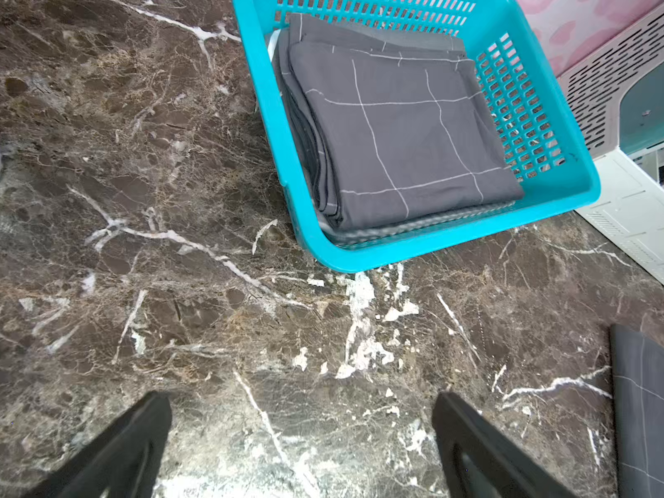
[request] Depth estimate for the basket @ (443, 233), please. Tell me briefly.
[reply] Looks like 217 millimetres.
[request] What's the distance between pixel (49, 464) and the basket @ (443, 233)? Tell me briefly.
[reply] I'd say 310 millimetres.
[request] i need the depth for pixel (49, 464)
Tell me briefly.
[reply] The depth is 167 millimetres.
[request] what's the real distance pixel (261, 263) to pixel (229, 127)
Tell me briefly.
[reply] Best guess: 139 millimetres.
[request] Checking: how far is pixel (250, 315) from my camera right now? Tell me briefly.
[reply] Roughly 244 millimetres from the viewpoint.
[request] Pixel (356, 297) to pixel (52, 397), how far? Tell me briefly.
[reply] Estimated: 253 millimetres.
